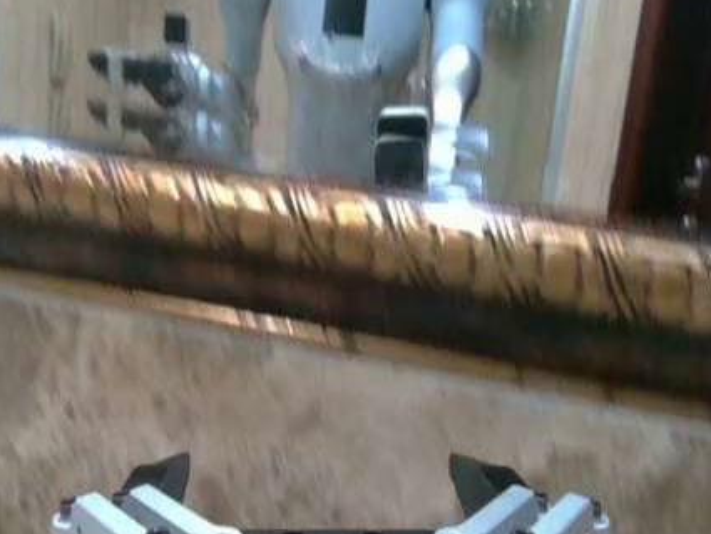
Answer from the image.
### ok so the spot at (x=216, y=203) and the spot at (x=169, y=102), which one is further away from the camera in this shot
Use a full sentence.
Comparing how far the spot at (x=216, y=203) and the spot at (x=169, y=102) are from the camera, the farther is the spot at (x=169, y=102).

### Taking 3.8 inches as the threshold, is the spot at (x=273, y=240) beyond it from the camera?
yes

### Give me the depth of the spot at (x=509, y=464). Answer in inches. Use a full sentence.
The camera is separated from the spot at (x=509, y=464) by 9 inches.

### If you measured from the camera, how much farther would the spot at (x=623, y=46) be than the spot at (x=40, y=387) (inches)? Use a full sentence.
Relative to the camera, the spot at (x=623, y=46) is deeper than the spot at (x=40, y=387) by 49 inches.

